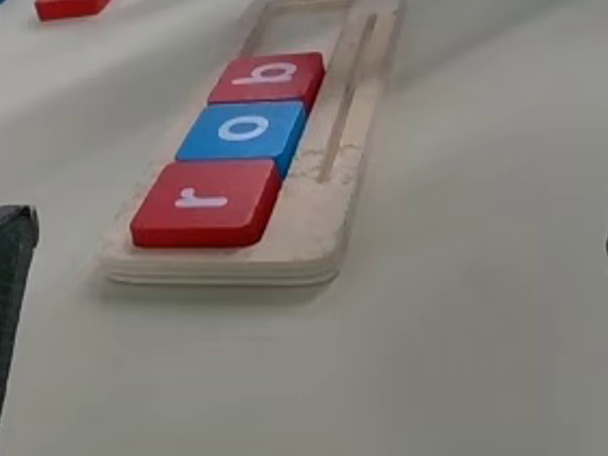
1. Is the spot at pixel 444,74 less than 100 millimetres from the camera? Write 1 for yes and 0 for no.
0
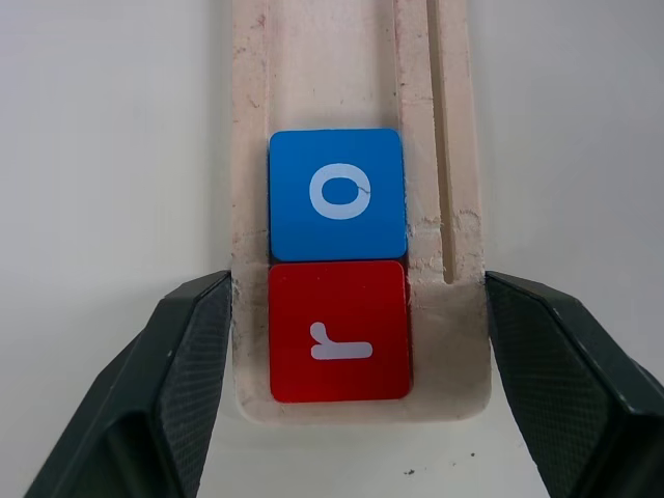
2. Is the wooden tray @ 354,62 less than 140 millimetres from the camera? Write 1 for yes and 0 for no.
1
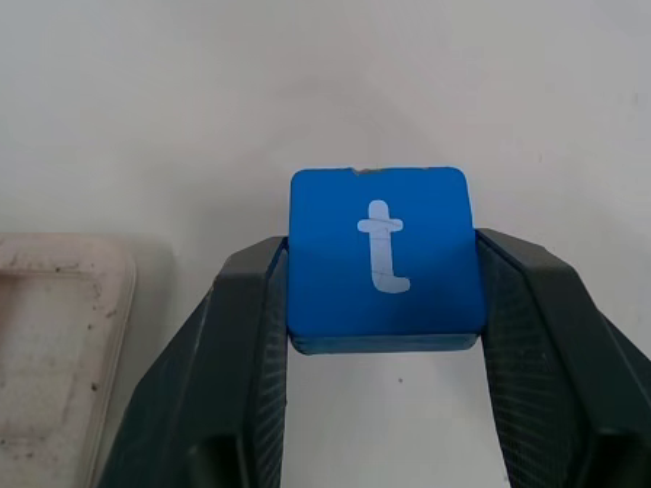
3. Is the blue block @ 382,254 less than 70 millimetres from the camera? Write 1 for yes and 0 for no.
0
